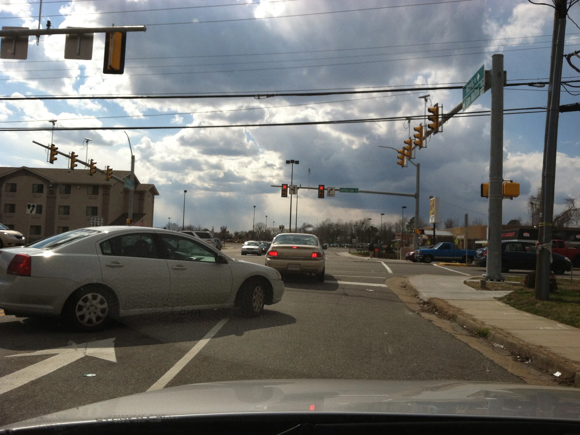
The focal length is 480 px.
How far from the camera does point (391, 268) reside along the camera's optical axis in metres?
24.4

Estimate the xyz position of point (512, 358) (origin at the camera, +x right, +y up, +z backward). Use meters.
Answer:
(3.01, -1.91, -6.47)

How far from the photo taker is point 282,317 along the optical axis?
8.53 m

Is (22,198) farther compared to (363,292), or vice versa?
(22,198)

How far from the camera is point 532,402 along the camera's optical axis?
258 cm

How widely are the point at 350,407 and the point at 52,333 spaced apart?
214 inches

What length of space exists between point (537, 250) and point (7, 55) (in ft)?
44.2

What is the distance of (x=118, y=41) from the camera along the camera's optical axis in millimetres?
11773

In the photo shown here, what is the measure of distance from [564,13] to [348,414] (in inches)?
459

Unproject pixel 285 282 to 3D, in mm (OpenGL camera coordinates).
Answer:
(-140, -2000, -14648)

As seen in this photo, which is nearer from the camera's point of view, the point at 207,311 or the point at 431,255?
the point at 207,311

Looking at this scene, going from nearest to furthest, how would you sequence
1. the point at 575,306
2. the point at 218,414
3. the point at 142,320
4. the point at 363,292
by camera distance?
the point at 218,414, the point at 142,320, the point at 575,306, the point at 363,292

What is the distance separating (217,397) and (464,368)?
3.96 m

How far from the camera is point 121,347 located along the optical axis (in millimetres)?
5925

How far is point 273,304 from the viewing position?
32.5 ft

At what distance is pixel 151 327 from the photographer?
23.5 feet

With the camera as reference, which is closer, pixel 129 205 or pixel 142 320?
pixel 142 320

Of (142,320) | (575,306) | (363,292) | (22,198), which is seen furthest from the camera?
(22,198)

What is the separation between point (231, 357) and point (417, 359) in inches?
90.7

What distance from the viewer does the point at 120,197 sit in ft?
203

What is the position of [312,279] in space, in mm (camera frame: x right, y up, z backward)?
(753, -2094, -16047)

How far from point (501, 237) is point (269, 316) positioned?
10.3 m

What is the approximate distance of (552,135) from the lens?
10.7m
